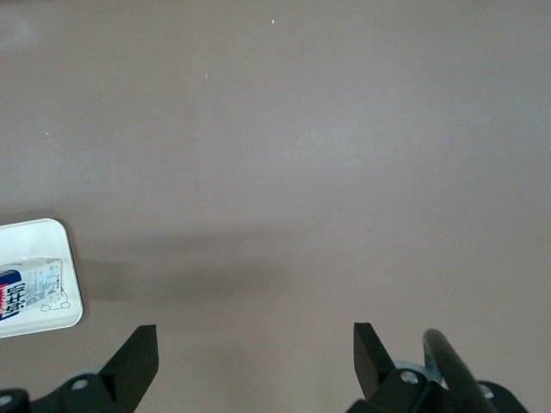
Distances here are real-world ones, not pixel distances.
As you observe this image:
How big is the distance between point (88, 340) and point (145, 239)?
0.243 meters

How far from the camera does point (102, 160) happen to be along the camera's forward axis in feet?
2.079

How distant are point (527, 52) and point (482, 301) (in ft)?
1.550

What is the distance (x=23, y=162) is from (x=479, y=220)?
0.883 meters

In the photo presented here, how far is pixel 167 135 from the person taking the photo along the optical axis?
628mm

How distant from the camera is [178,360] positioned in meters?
0.669

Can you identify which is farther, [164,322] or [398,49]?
[164,322]

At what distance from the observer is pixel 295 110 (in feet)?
2.031

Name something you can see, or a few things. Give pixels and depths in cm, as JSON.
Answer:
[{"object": "tray", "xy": [52, 236], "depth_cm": 64.1}]

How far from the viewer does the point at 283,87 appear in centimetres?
61.6

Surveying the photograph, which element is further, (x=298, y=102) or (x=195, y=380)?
(x=195, y=380)

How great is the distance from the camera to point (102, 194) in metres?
0.639

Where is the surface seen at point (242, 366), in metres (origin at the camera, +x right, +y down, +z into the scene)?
(-0.071, 0.321, 0.668)

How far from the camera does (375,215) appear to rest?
63.4cm

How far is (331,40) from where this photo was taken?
0.606 metres

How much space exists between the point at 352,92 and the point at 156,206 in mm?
429

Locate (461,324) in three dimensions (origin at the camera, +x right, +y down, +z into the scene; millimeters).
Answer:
(362, 231, 651)
